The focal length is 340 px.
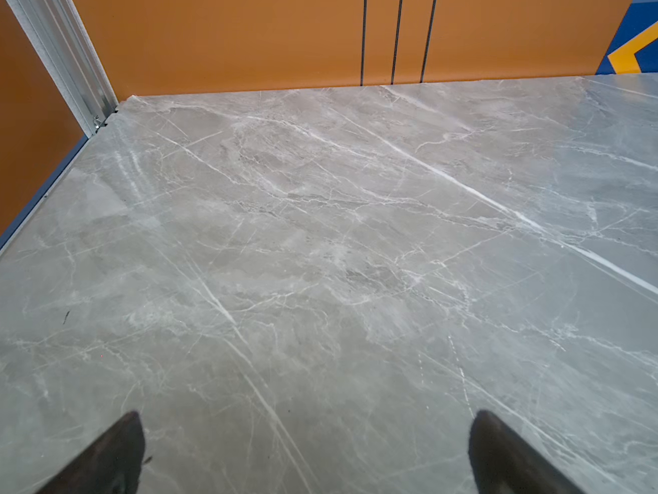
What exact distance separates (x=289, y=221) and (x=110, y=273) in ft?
0.425

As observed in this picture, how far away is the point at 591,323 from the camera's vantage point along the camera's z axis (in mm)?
199

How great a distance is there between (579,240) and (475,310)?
96 millimetres

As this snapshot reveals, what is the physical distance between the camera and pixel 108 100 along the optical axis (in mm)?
415

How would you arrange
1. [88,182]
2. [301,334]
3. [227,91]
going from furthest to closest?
[227,91] → [88,182] → [301,334]

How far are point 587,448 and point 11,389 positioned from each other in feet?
0.957

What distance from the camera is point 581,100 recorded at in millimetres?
352

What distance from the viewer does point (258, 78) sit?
0.410 m

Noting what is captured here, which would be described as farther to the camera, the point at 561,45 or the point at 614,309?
the point at 561,45

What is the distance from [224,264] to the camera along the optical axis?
23.0 centimetres

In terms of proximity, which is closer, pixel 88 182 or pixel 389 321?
pixel 389 321

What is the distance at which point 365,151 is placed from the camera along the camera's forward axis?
1.016 ft

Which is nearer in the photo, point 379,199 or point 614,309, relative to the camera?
point 614,309

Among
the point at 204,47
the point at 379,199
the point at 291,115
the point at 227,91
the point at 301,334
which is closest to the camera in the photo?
the point at 301,334

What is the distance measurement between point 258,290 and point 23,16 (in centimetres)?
38.4

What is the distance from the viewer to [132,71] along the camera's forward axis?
403 millimetres

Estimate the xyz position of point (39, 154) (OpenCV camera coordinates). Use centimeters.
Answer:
(-31.5, -9.4, 34.7)

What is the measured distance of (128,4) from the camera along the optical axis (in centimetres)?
35.6

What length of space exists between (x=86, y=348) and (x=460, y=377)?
0.694ft

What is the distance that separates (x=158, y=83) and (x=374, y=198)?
33.1 centimetres

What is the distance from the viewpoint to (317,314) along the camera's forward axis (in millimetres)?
205

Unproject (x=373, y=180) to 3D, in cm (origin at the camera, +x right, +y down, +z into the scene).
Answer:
(3.6, -5.2, 28.2)

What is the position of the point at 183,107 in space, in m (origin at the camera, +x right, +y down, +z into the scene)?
(-0.167, -0.149, 0.373)
